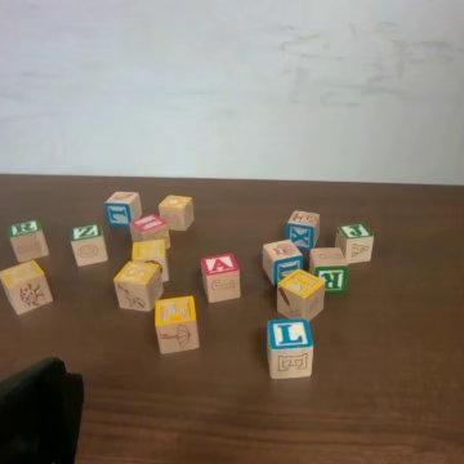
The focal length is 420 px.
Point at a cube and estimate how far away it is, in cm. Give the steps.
Location: (288, 333)
Opposite edges: (289, 320), (291, 377)
Size in pixels = √((291 - 289)² + (377 - 320)²) = 57 px
Actual size ≈ 4.1 cm
Distance from the camera = focal length × actual size / size in pixels = 420 × 4.1 / 57 = 30.2 cm
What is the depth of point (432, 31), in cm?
52.1
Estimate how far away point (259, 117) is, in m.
0.585
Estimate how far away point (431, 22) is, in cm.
51.6
